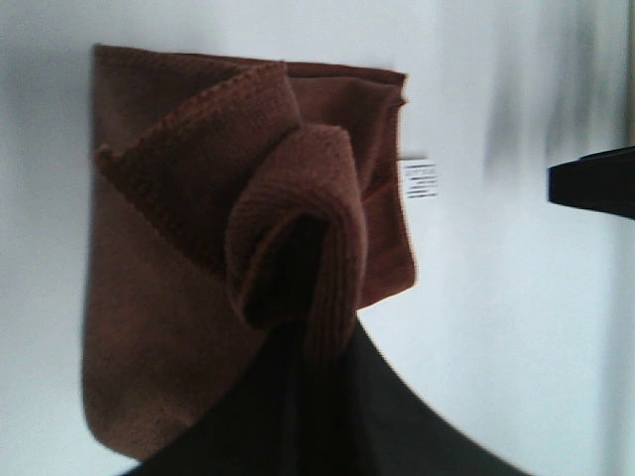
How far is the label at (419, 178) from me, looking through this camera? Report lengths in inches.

12.3 inches

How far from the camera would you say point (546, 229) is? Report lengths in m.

0.398 metres

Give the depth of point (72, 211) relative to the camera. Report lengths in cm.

20.3 centimetres

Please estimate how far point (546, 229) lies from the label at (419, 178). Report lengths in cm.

15.2 centimetres

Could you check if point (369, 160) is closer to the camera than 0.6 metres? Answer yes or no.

Yes

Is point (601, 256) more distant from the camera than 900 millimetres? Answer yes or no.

No

